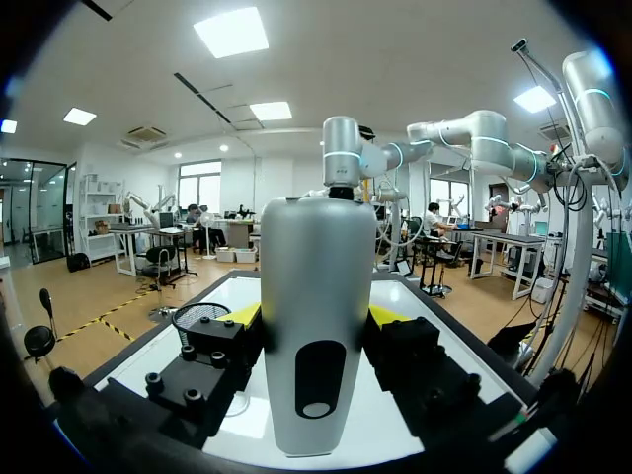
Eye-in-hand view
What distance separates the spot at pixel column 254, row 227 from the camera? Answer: about 14 feet
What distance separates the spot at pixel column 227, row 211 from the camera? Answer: about 18 feet
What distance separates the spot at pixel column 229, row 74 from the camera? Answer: about 6 feet
